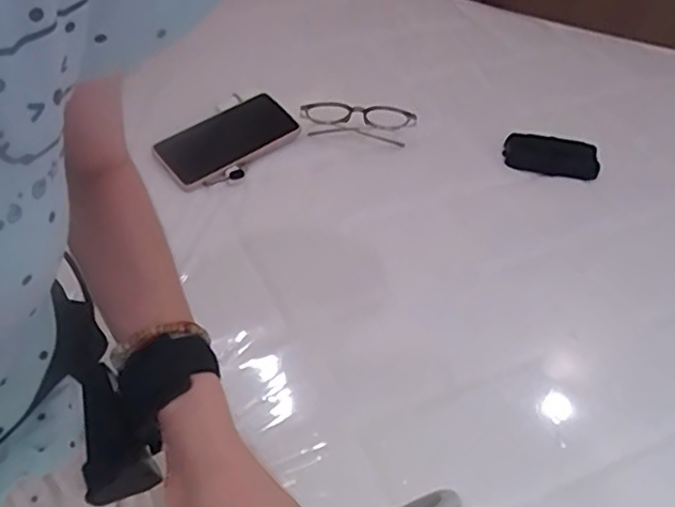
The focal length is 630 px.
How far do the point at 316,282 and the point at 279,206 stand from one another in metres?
0.113

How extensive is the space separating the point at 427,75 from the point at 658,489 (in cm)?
59.9

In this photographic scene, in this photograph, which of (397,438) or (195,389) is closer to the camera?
(195,389)

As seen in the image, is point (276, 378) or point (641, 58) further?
point (641, 58)

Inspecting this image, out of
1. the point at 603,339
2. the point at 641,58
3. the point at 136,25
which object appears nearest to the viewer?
the point at 136,25

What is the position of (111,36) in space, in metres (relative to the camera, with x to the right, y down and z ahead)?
(-0.097, -0.093, 0.265)

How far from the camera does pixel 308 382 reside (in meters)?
0.581

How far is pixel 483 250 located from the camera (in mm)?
711

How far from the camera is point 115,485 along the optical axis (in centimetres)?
33.2

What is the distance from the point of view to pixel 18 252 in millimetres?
238

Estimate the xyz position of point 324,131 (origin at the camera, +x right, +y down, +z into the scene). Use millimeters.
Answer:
(-17, -154, 789)

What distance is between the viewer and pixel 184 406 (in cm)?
32.1

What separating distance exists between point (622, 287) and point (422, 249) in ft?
0.740

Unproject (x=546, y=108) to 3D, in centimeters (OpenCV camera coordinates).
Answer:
(28.5, -19.8, 86.8)

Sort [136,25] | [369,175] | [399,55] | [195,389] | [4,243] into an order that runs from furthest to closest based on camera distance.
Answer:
[399,55] → [369,175] → [195,389] → [136,25] → [4,243]

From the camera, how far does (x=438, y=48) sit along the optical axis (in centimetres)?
95.4

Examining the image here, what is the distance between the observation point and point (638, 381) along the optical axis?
62.1 centimetres

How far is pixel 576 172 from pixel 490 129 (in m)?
0.122

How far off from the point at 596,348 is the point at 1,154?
0.584m

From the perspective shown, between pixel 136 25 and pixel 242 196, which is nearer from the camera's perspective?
pixel 136 25

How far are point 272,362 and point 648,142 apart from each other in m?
0.588

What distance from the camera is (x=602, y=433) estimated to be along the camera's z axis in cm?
57.3

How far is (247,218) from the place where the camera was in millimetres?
683
